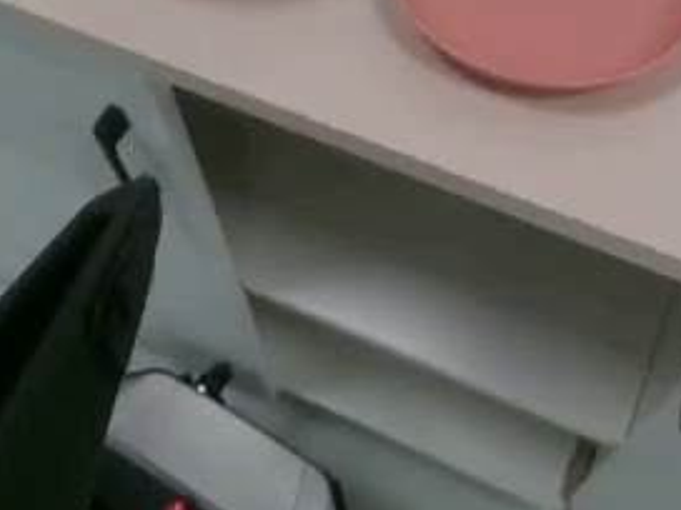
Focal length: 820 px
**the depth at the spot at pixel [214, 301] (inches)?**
Somewhere near 31.5 inches.

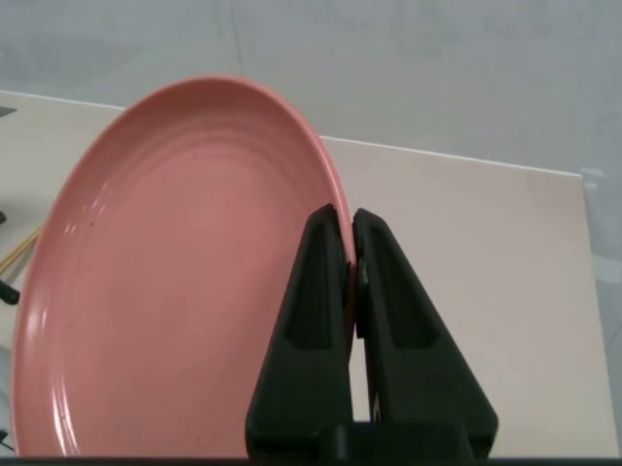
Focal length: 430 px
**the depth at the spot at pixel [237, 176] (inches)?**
Somewhere near 6.1 inches.

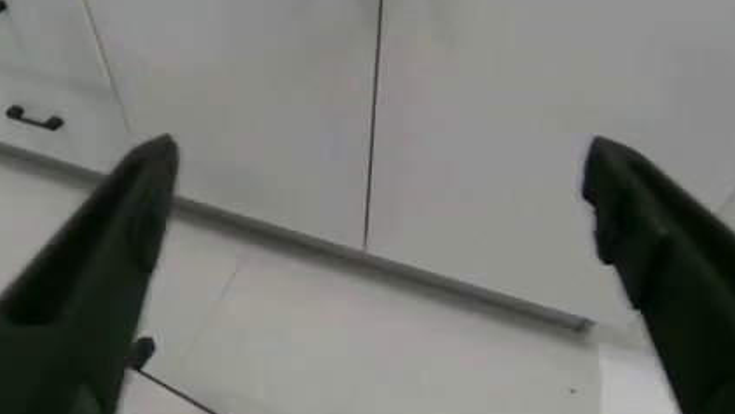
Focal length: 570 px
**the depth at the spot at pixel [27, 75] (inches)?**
Somewhere near 32.9 inches.

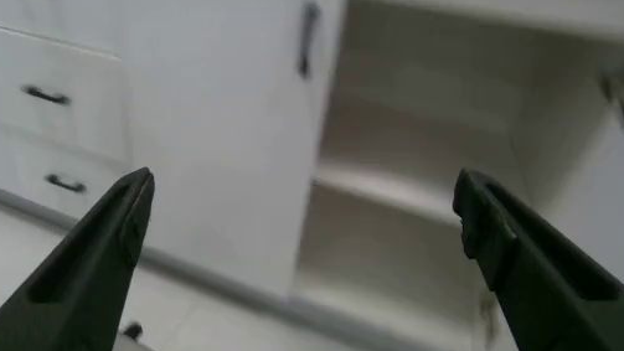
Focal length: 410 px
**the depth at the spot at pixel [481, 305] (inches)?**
Somewhere near 29.8 inches.

